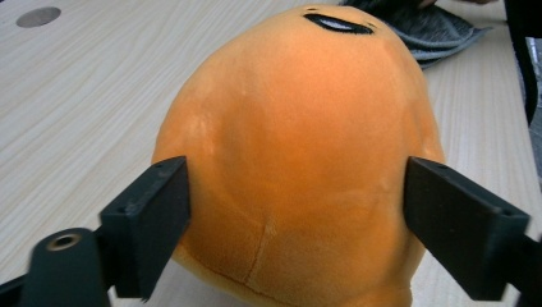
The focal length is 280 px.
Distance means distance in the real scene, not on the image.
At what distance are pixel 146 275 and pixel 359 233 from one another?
0.06 m

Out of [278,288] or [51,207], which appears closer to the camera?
[278,288]

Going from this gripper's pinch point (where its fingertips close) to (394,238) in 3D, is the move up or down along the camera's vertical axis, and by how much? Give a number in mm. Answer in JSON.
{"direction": "down", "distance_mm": 20}

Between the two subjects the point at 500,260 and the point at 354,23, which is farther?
the point at 354,23

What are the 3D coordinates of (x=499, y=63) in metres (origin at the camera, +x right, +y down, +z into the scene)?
(0.209, -0.083, 0.252)

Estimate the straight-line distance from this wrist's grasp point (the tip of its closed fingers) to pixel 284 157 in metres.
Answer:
0.03

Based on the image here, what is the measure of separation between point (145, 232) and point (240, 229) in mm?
32

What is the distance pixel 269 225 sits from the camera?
85mm

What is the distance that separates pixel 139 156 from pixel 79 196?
0.150ft

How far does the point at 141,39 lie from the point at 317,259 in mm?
305

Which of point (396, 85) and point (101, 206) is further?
point (101, 206)

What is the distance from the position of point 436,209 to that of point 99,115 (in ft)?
0.82

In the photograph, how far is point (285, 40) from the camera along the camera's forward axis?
88 millimetres

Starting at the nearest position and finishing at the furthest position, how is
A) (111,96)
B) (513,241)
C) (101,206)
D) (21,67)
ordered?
(513,241) < (101,206) < (111,96) < (21,67)

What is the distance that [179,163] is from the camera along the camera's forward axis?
0.09 meters

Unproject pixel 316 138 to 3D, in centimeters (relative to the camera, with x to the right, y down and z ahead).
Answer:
(1.3, -0.4, 8.2)

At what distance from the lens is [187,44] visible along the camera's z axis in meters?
0.29

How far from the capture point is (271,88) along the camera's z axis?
0.275 feet

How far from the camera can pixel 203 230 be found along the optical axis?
0.09 m

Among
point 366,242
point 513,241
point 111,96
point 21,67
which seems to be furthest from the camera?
point 21,67

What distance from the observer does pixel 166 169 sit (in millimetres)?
82

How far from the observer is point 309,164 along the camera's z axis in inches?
3.26

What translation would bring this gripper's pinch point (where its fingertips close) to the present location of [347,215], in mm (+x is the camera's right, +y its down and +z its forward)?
(14, 11, -29)

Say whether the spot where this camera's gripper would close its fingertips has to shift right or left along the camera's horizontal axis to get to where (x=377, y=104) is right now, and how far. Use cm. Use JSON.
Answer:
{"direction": "right", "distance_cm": 2.4}

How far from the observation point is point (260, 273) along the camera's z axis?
0.09m

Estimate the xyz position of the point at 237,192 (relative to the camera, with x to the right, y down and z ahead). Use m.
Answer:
(-0.011, 0.012, 0.087)

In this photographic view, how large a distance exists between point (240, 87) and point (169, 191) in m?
0.04
